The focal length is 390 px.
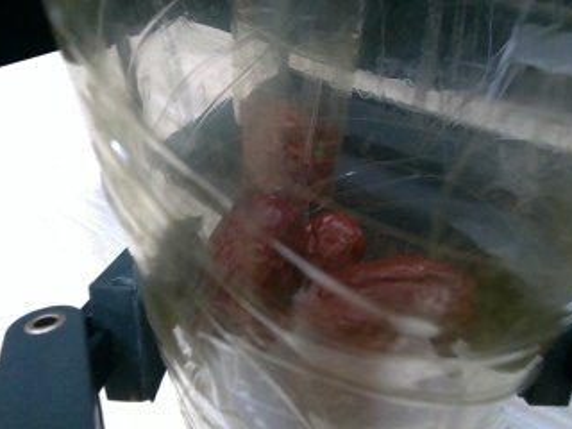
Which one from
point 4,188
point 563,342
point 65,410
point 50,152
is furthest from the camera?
point 50,152

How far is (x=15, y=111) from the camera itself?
317 mm

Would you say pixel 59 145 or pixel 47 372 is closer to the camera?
pixel 47 372

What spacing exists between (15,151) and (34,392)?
283 millimetres

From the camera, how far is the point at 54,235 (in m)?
0.215

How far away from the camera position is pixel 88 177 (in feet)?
0.835

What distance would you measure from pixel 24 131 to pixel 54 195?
0.312 ft

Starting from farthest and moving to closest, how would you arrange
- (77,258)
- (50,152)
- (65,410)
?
(50,152) > (77,258) > (65,410)

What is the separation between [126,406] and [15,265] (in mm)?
103

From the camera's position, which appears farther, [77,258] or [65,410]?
[77,258]

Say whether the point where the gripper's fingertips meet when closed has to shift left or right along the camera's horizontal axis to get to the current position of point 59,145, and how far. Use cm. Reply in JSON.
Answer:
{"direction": "left", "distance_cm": 17.4}

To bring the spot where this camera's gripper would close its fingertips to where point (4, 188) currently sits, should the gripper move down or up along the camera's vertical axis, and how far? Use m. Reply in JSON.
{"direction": "up", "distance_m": 0.023}

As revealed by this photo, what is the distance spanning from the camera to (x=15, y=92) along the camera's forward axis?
0.344m

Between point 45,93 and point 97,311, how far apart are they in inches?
13.79

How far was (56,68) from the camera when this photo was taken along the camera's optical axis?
0.385m

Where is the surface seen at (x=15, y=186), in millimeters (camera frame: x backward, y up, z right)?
(-245, 18, -172)

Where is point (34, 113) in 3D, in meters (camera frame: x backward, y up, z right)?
(-0.316, 0.083, -0.206)

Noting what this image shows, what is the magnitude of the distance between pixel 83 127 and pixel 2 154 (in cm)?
5.7

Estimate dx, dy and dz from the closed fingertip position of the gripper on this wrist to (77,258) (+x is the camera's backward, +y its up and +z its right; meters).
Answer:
(-0.091, -0.017, -0.118)

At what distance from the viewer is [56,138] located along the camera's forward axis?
289 mm

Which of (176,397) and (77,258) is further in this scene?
(77,258)

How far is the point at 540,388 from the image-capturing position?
0.239ft

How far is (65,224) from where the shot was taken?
0.222 meters

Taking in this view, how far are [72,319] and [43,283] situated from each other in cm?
15.1

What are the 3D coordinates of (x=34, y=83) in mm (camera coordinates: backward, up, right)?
(-360, 123, -234)

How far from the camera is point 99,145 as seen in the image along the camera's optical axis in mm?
278

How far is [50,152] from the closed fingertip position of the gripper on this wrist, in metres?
0.245
